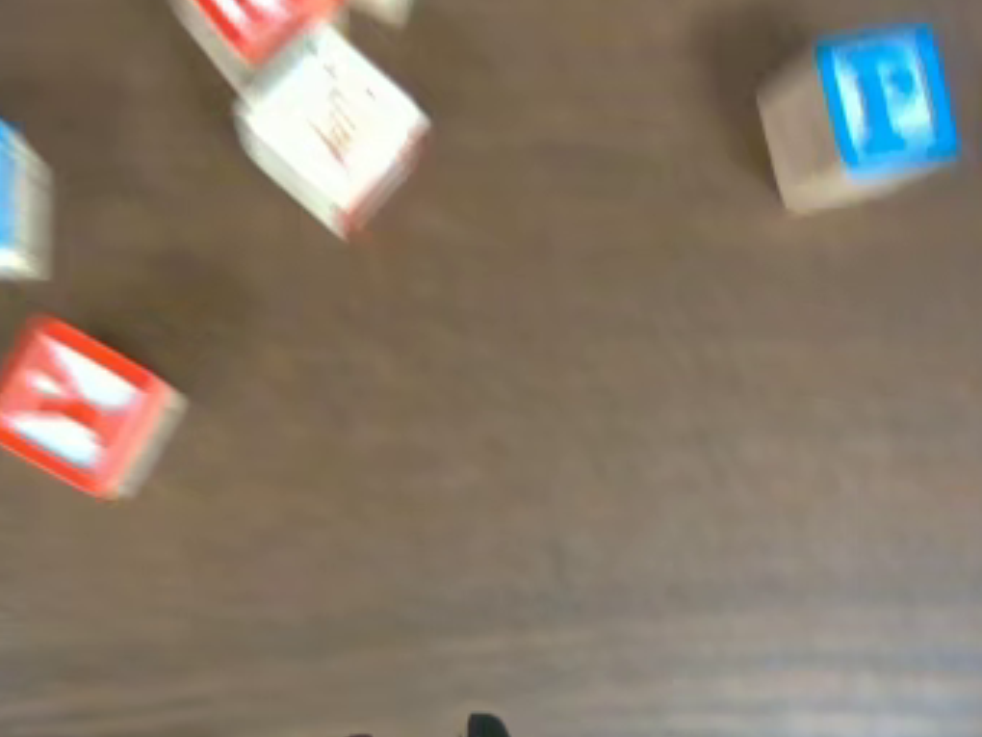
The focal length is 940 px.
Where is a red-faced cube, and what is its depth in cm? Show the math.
Position in the image: (85, 411)
Opposite edges: (49, 469), (114, 353)
Apparent size = √((114 − 49)² + (469 − 353)²) = 133 px
True size ≈ 2.9 cm
Distance = focal length × true size / apparent size = 940 × 2.9 / 133 = 20.5 cm
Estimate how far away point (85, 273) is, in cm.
23.9
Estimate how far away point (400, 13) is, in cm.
24.6
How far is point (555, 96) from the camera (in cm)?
25.0
